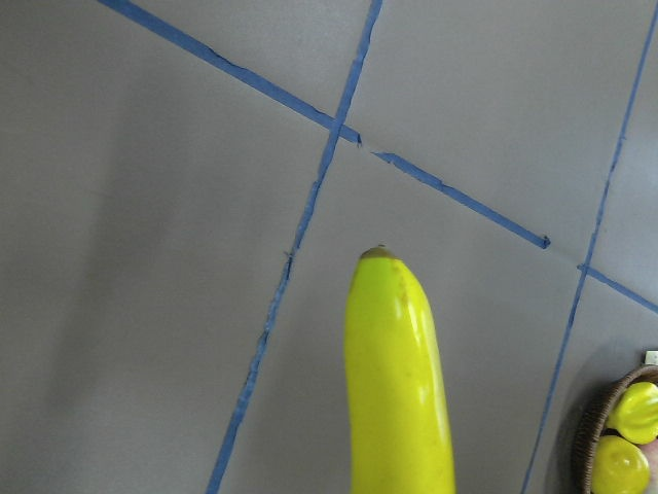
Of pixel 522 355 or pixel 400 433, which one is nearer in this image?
pixel 400 433

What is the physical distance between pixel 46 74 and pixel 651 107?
71.2cm

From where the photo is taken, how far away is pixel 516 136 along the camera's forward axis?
0.50 metres

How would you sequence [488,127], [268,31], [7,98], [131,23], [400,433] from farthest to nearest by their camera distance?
[488,127]
[268,31]
[131,23]
[7,98]
[400,433]

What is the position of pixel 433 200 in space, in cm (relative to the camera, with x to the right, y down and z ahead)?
(9.7, -4.7, 44.9)

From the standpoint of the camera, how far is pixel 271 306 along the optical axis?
1.215ft

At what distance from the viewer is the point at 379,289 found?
0.587 feet

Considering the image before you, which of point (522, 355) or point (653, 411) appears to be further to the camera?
point (653, 411)

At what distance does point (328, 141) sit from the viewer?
0.38 meters

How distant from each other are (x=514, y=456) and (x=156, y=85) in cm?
53.4

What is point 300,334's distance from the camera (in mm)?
386

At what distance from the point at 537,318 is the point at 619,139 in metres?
0.26

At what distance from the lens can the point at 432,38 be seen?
431 millimetres

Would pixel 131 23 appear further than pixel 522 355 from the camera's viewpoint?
No

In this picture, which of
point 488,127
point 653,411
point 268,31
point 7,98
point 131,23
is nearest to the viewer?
point 7,98

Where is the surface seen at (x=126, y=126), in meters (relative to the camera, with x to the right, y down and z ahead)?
(-0.129, -0.079, 0.304)

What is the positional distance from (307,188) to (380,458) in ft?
0.81

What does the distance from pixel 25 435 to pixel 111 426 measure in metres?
0.05

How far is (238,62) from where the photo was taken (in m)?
0.34

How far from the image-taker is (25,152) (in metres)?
0.28

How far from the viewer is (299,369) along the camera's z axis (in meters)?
0.39

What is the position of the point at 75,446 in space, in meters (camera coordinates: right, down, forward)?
(-0.162, 0.125, 0.305)

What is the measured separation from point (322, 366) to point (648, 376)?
0.49 metres
